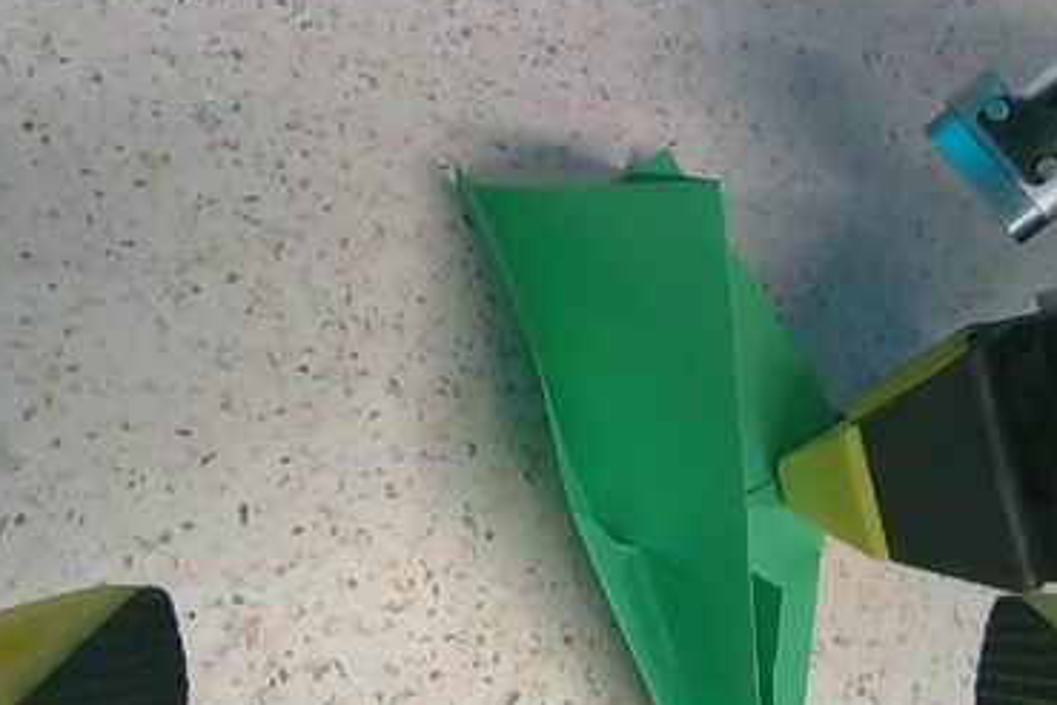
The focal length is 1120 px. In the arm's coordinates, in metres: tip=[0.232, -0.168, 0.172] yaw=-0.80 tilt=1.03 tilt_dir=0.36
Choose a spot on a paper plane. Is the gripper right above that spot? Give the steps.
Paper plane: at (651, 411)
Spot straight below the gripper: (118, 697)
Gap right in the picture ≈ 0.103 m
Gap up in the picture ≈ 0.066 m
Picture right, in the arm's axes = (cos(yaw), sin(yaw)) = (cos(-0.80), sin(-0.80)) = (0.697, -0.717)
Picture up, in the arm's axes = (-sin(yaw), cos(yaw)) = (0.717, 0.697)
Move = gap right * picture right + gap up * picture up = 0.103 * (0.697, -0.717) + 0.066 * (0.717, 0.697) = (0.119, -0.028) m
Target = tip + move = (0.232, -0.168) + (0.119, -0.028) = (0.351, -0.196) m
Distance to move = sqrt(0.119^2 + (-0.028)^2) = 0.122 m
Lined up (within 0.02 m)? 0.122 >= 0.02, so no
